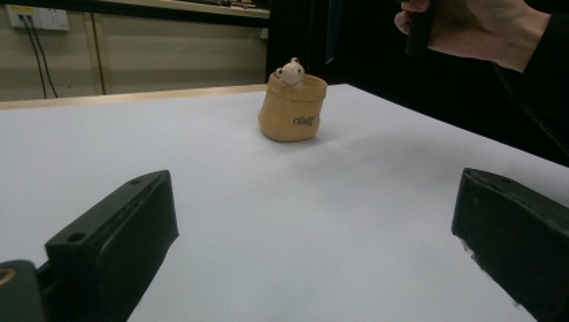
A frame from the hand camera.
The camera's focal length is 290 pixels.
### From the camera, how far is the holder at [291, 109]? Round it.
36 cm.

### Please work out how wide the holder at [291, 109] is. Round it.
7 cm.

